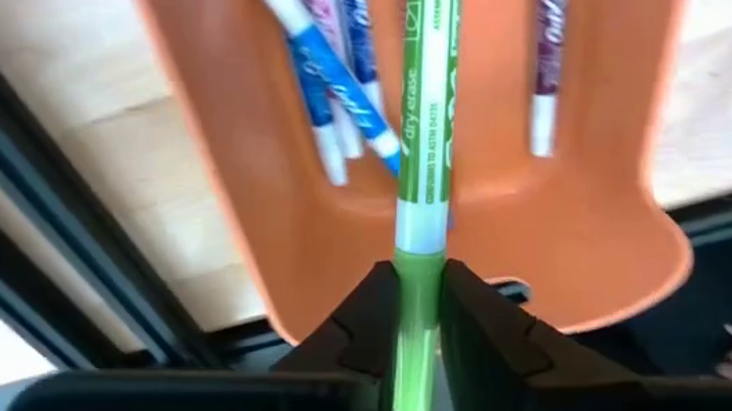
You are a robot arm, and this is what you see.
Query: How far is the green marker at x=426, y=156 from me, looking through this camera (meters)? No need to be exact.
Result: 0.09 meters
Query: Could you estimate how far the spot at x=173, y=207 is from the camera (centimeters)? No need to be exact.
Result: 22 centimeters
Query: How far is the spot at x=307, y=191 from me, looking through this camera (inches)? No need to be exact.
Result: 8 inches
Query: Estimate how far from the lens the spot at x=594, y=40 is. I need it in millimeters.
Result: 167 millimeters
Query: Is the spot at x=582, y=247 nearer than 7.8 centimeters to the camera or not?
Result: no
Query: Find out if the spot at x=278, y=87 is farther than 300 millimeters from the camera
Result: no
